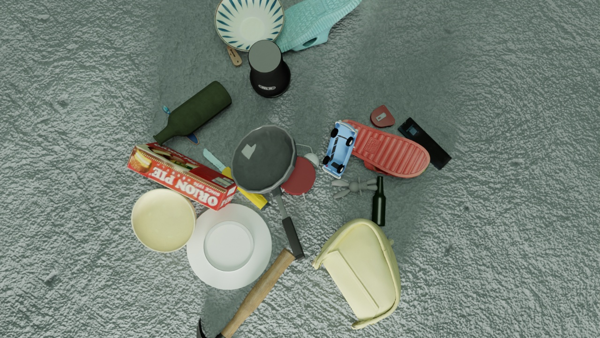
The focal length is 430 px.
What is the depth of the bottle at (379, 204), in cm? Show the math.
Endpoints: (379, 175), (378, 225)
Real span ≈ 12.3 cm
Apparent span = √((379 − 378)² + (225 − 175)²) = 50 px
Distance = focal length × real span / apparent span = 430 × 12.3 / 50 = 105.8 cm
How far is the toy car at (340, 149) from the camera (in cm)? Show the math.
Endpoints: (347, 123), (331, 175)
Real span ≈ 13.0 cm
Apparent span = √((347 − 331)² + (175 − 123)²) = 54 px
Distance = focal length × real span / apparent span = 430 × 13.0 / 54 = 103.5 cm
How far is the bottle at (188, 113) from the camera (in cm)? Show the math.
Endpoints: (156, 142), (225, 89)
Real span ≈ 21.4 cm
Apparent span = √((225 − 156)² + (142 − 89)²) = 87 px
Distance = focal length × real span / apparent span = 430 × 21.4 / 87 = 105.8 cm
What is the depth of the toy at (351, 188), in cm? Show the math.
Endpoints: (332, 185), (376, 178)
Real span ≈ 11.1 cm
Apparent span = √((376 − 332)² + (185 − 178)²) = 45 px
Distance = focal length × real span / apparent span = 430 × 11.1 / 45 = 106.1 cm
